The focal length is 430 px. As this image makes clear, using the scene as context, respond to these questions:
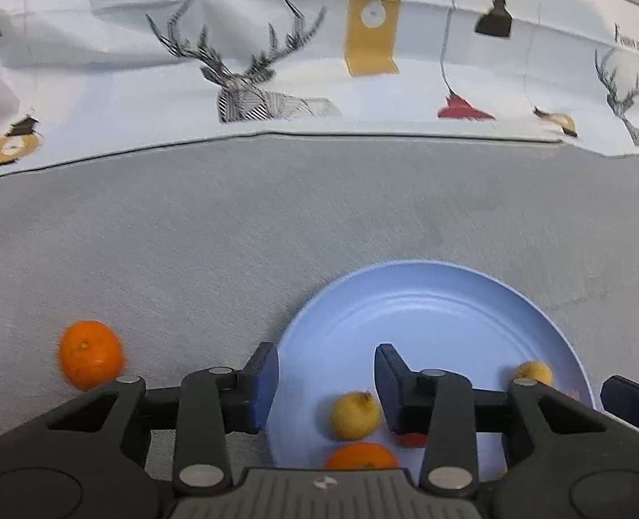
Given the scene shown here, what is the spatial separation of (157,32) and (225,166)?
0.186 m

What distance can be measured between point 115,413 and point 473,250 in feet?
0.942

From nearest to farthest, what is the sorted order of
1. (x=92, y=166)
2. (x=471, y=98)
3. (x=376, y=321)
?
(x=376, y=321)
(x=92, y=166)
(x=471, y=98)

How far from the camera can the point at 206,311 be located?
0.817 ft

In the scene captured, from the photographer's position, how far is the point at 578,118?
0.483 meters

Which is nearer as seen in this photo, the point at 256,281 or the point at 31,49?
the point at 256,281

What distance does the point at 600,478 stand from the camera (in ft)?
0.168

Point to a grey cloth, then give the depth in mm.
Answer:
[227,233], 288 mm

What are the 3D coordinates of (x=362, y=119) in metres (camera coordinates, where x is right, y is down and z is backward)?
(0.042, -0.137, -0.396)

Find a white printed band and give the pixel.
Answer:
(285, 57)

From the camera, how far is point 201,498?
5.6cm

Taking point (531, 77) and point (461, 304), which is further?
point (531, 77)

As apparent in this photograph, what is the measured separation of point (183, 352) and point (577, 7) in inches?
25.03

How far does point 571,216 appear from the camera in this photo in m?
0.355

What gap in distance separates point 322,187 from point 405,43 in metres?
0.251

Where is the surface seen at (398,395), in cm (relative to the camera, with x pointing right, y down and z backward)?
(2.0, 3.5, -10.4)

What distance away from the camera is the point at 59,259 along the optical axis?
24.9 centimetres

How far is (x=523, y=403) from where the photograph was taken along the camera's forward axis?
8.2 centimetres

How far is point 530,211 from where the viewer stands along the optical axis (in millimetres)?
350
